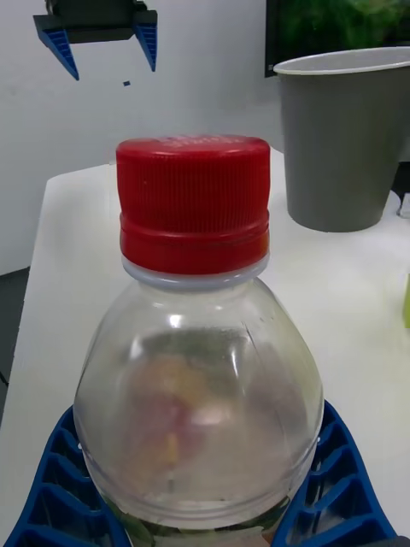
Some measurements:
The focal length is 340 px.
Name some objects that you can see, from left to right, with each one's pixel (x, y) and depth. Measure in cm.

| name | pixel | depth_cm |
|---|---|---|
| black monitor | [295, 28] | 141.6 |
| gray cup | [346, 114] | 41.7 |

